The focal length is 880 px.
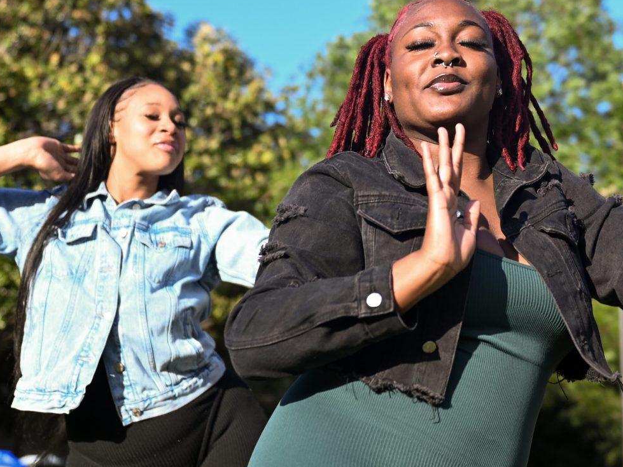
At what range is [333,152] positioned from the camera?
215 centimetres

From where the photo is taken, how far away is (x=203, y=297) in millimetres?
2981

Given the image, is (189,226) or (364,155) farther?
(189,226)

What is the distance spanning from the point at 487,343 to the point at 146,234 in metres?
1.58

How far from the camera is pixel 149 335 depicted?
9.12 ft

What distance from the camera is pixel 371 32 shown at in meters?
16.0

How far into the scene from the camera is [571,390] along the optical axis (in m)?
16.5

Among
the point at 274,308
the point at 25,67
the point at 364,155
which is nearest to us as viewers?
the point at 274,308

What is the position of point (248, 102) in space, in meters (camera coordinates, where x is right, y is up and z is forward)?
(-0.78, 1.62, 10.93)

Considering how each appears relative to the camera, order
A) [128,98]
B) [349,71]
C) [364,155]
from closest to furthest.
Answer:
1. [364,155]
2. [128,98]
3. [349,71]

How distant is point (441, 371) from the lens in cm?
164

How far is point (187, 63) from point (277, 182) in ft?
6.41

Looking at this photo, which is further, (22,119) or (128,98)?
(22,119)

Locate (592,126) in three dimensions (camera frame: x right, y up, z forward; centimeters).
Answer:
(497, 189, 1583)

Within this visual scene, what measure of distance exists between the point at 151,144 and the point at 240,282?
25.5 inches

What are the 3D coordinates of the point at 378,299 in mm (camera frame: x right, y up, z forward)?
(116, -114, 1522)

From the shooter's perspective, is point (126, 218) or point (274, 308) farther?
point (126, 218)

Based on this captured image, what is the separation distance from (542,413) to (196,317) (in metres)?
16.0

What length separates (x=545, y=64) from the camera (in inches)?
613

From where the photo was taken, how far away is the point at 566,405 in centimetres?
1768

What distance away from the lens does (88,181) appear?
3171 mm

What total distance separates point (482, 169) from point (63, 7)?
31.2 ft

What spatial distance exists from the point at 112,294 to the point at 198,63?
883 centimetres
